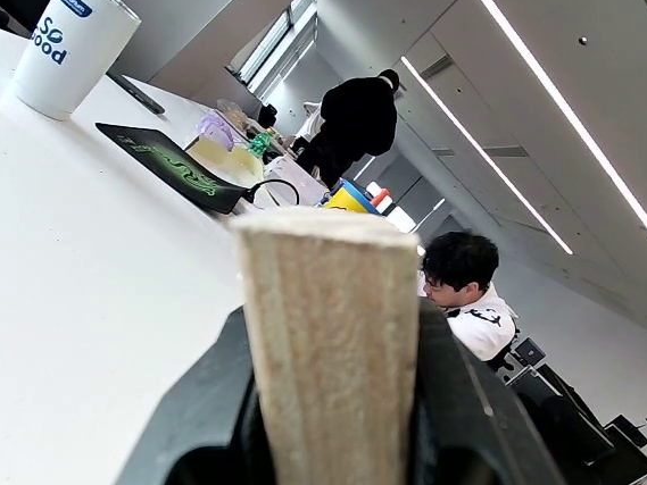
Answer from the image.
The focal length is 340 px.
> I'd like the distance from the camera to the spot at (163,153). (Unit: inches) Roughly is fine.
28 in
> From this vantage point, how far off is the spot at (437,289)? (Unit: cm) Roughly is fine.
104 cm
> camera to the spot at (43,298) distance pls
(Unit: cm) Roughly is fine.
24 cm
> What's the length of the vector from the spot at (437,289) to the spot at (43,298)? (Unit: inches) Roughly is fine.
38 in
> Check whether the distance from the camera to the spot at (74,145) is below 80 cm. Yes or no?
yes
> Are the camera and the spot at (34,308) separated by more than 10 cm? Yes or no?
yes
